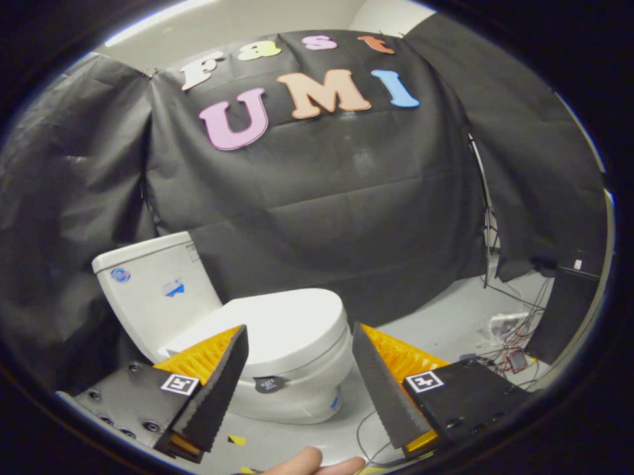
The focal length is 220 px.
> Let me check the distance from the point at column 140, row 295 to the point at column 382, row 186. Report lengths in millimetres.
around 873 mm
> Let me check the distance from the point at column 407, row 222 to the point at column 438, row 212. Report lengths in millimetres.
around 164 mm
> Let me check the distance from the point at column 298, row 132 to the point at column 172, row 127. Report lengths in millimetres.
around 610 mm
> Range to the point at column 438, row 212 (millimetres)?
around 801 mm
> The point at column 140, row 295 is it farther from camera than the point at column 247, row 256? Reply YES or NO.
NO
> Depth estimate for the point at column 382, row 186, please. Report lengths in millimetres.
around 768 mm
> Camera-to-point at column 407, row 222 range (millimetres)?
around 796 mm
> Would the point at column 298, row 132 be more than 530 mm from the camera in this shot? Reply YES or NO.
YES
